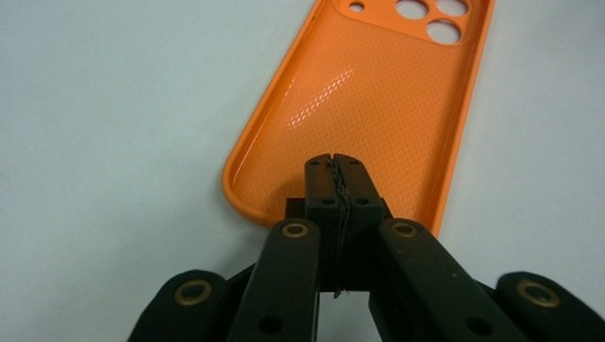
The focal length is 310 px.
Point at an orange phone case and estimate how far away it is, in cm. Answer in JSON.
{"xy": [370, 106], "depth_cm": 13.0}
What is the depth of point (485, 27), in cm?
14.3
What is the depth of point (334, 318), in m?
0.098
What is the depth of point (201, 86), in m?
0.136
